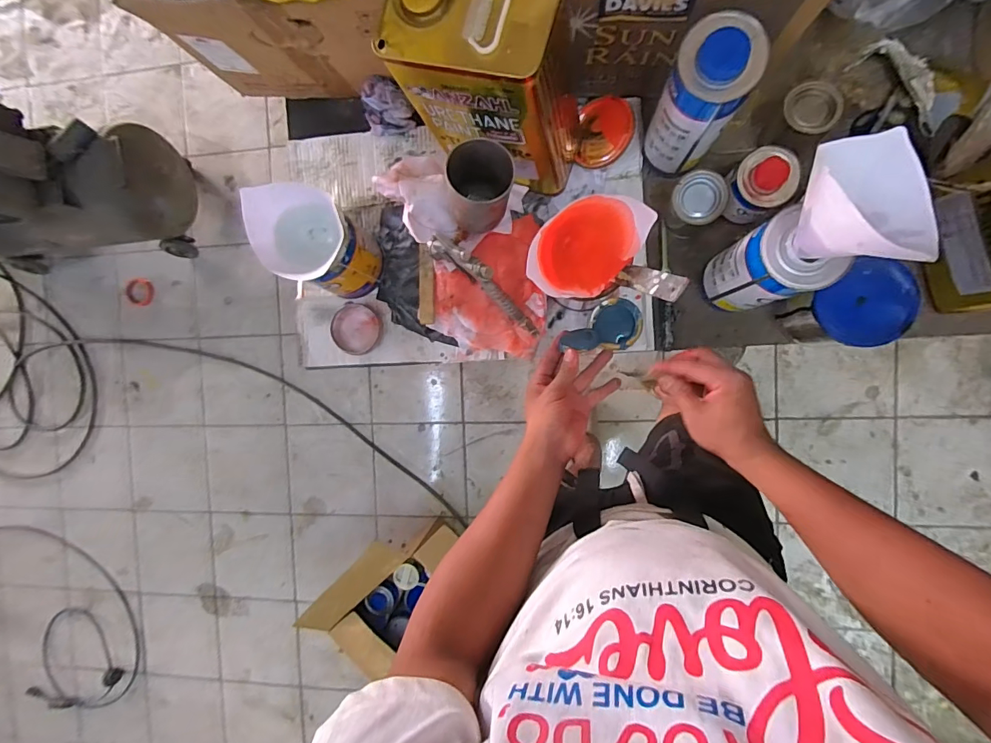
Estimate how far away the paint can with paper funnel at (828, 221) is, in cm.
45.5
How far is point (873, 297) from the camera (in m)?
0.494
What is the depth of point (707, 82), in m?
0.476
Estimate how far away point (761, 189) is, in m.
0.529
